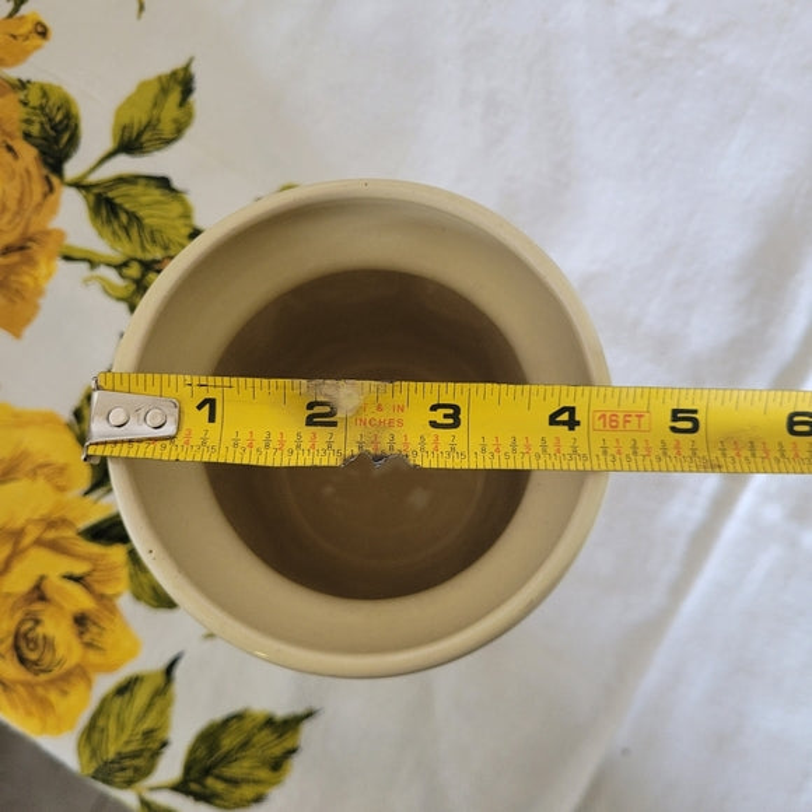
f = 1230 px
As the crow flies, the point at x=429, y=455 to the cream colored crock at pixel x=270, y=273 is 55 mm.
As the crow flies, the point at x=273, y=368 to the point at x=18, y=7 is 132 mm.
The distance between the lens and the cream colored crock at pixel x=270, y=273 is 274 mm.
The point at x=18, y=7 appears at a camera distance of 339 mm.
